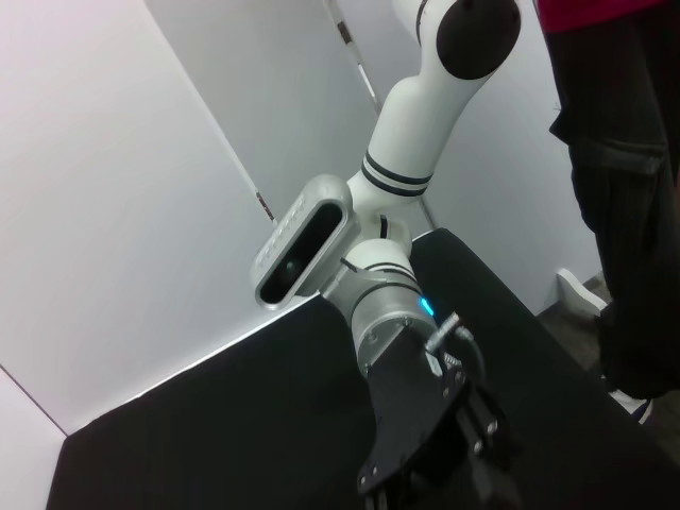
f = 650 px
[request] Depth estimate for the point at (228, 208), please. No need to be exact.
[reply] ~31 inches
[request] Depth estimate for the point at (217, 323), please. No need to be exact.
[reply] ~33 inches
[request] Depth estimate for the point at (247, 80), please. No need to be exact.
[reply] ~49 inches
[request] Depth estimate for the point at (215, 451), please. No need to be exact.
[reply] ~28 inches
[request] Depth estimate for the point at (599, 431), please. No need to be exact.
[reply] ~20 inches
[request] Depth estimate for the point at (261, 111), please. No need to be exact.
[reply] ~51 inches
